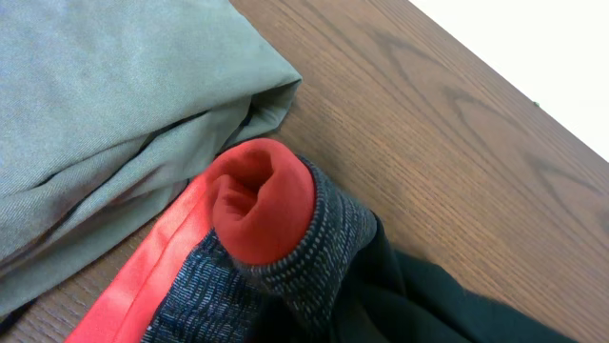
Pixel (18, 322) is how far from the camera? It's 12.1 centimetres away.
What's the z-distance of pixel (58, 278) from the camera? Its depth is about 12.0 centimetres.
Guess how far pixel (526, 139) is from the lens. I'd estimate 32.2 centimetres.
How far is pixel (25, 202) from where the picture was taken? About 8.2 centimetres from the camera.
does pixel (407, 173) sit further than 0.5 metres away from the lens No.
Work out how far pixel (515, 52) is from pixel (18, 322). Straight line: 44.8 centimetres.
